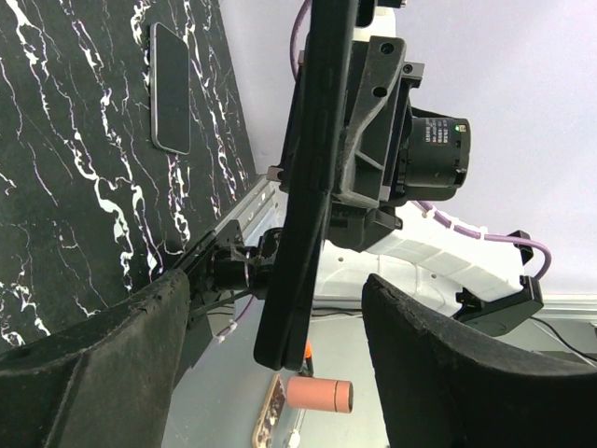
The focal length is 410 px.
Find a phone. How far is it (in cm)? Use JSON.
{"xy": [170, 63], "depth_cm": 49.4}
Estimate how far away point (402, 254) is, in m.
0.427
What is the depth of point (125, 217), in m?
0.414
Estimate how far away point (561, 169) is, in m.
0.647
